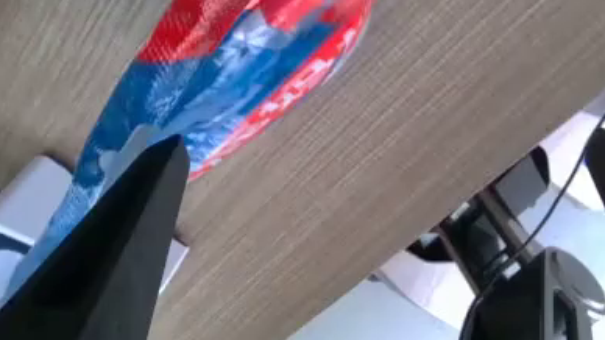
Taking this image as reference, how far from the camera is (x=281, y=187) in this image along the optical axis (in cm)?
30.1

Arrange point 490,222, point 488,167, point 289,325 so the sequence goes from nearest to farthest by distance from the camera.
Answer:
point 488,167 → point 289,325 → point 490,222

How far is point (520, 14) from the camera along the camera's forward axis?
0.233 m

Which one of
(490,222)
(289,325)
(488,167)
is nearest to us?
(488,167)

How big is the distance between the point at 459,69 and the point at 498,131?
42mm

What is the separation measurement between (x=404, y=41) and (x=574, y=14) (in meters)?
0.080

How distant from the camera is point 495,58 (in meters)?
0.245

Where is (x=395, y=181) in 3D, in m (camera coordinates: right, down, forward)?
(0.054, 0.007, 0.288)

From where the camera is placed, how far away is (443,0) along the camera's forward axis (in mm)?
234

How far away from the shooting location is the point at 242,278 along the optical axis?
34.3 cm

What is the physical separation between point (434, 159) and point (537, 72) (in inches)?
2.74

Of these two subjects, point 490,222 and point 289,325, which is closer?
point 289,325

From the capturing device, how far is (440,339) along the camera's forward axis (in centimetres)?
146.1

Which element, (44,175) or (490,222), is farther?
(490,222)

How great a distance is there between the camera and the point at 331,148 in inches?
11.13

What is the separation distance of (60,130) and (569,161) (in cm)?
83.4

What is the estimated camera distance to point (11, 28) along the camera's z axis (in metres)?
0.270

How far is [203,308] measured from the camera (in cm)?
36.3

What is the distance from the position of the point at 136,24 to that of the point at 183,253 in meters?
0.147

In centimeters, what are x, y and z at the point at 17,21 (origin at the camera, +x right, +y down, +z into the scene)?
(-14.2, -7.5, 26.8)

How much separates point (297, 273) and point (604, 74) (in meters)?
0.214

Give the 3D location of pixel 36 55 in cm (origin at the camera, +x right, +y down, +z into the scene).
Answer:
(-13.7, -6.0, 27.7)
